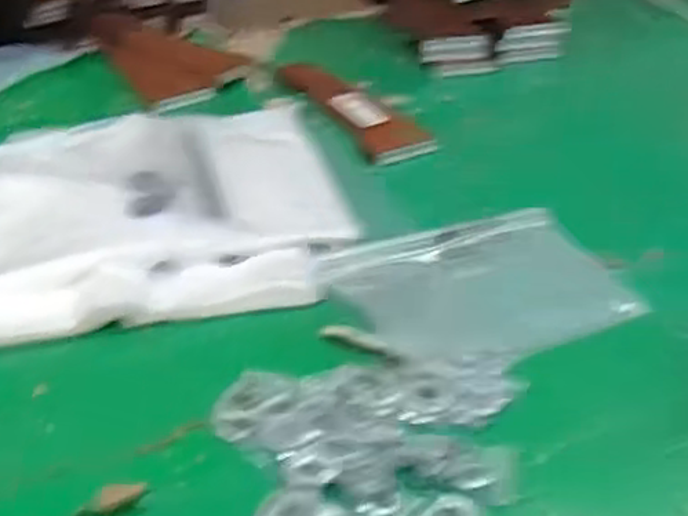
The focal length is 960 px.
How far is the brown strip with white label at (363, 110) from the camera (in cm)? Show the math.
Edge pixels: (275, 68), (422, 154)
Physical size ≈ 19.4 cm
Size in pixels = √((422 − 275)² + (154 − 68)²) = 170 px
Distance = focal length × physical size / size in pixels = 960 × 19.4 / 170 = 109.6 cm
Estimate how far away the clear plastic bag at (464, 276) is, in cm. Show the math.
Edge pixels: (320, 268), (646, 311)
Physical size ≈ 28.1 cm
Size in pixels = √((646 − 320)² + (311 − 268)²) = 329 px
Distance = focal length × physical size / size in pixels = 960 × 28.1 / 329 = 82.0 cm
